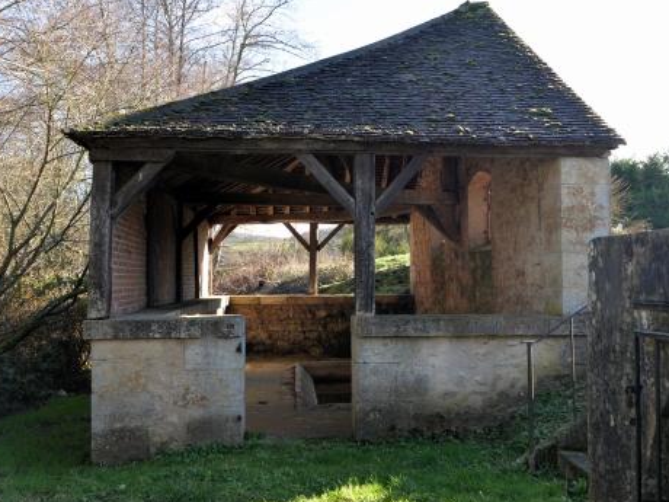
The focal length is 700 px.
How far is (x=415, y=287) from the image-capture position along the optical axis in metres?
15.5

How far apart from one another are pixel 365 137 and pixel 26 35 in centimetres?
368

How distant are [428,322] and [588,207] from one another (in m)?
2.29

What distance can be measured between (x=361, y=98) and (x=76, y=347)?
20.8 ft

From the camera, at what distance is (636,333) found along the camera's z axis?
114 inches

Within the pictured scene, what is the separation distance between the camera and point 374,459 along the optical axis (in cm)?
657

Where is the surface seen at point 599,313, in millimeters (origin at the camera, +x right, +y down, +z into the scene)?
(1286, 304, 3318)

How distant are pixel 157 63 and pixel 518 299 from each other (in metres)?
10.4

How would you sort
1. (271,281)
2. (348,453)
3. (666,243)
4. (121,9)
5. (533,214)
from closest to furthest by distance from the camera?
(666,243), (348,453), (533,214), (121,9), (271,281)

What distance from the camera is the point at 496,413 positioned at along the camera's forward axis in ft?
24.7

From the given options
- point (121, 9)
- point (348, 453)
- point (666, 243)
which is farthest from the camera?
point (121, 9)

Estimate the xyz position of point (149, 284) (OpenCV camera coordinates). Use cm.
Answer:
(-262, 47, 1006)

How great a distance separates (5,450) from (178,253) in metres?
4.95

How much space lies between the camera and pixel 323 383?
12.5m

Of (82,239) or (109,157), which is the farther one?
(82,239)

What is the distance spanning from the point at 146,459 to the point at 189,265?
21.3 feet

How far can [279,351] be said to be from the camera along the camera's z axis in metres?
15.6

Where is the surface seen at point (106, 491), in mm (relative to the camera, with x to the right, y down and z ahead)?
(-1881, 1989, 5949)

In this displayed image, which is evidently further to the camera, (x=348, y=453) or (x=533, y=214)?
(x=533, y=214)

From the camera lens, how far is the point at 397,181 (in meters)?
7.76

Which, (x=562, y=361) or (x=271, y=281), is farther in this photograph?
(x=271, y=281)

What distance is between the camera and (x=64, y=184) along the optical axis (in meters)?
9.72

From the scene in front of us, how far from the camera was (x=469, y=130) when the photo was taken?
756 cm
